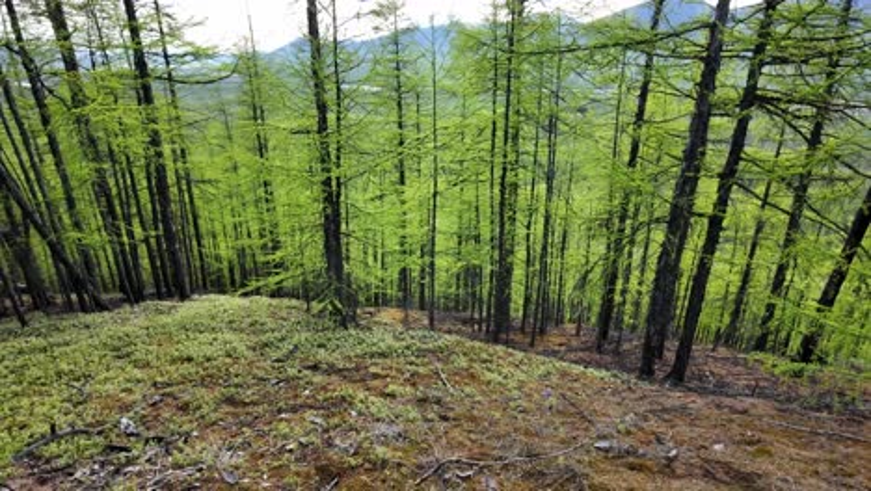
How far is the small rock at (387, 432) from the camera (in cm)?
452.9
